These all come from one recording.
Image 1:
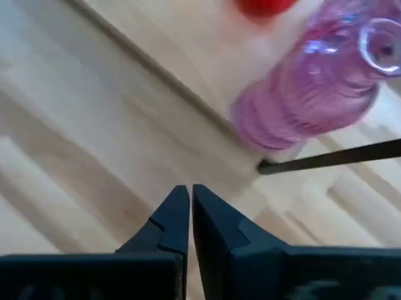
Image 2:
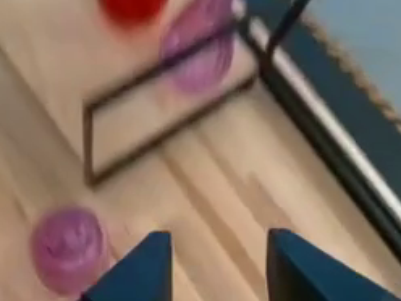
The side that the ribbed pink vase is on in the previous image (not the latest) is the right.
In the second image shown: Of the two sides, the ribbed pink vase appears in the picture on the left.
